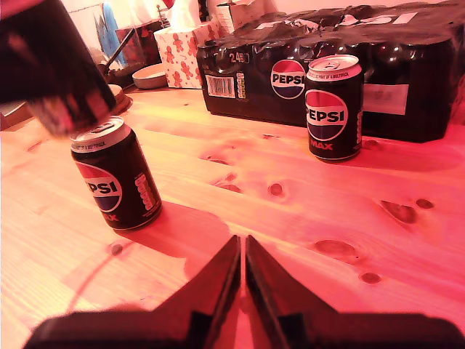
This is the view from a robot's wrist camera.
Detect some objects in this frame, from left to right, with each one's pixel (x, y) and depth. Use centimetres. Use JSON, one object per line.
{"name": "black pepsi can", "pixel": [110, 158], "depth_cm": 31.6}
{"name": "white bowl", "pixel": [154, 76], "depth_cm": 80.3}
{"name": "gingerbread print tissue box", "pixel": [177, 50], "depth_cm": 72.1}
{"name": "white cardboard box", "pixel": [232, 16], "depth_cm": 69.9}
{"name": "black pepsi can", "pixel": [333, 83], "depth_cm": 35.6}
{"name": "black pepsi multipack", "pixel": [411, 57], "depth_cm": 37.2}

